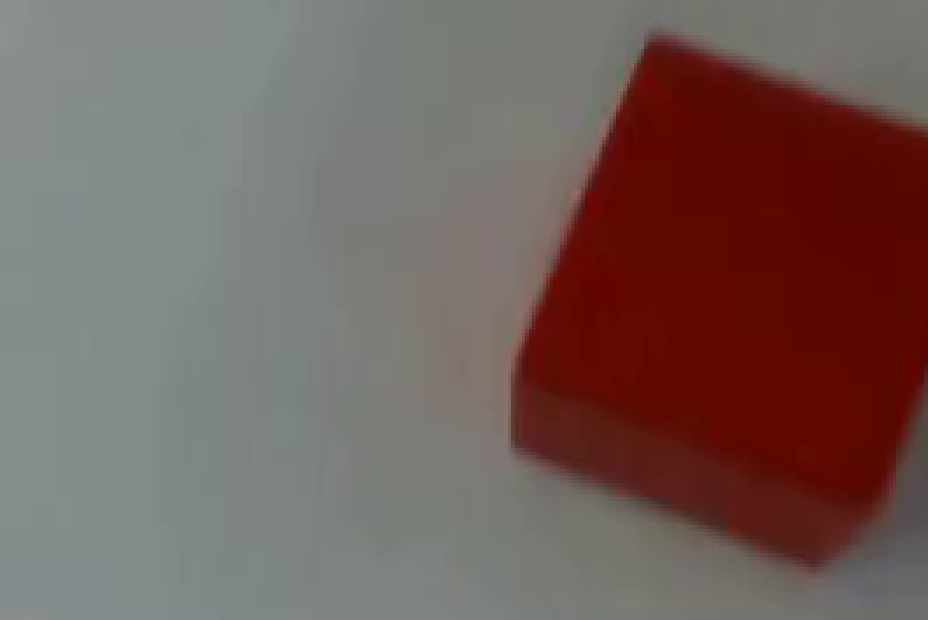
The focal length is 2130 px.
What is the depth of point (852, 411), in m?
0.258
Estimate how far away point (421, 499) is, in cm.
31.9
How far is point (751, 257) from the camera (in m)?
0.264
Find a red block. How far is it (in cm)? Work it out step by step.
Location: (751, 292)
Edge pixels: (673, 506), (824, 98)
Size in pixels = √((824 − 673)² + (506 − 98)²) = 435 px
Actual size ≈ 5.9 cm
Distance from the camera = focal length × actual size / size in pixels = 2130 × 5.9 / 435 = 28.9 cm
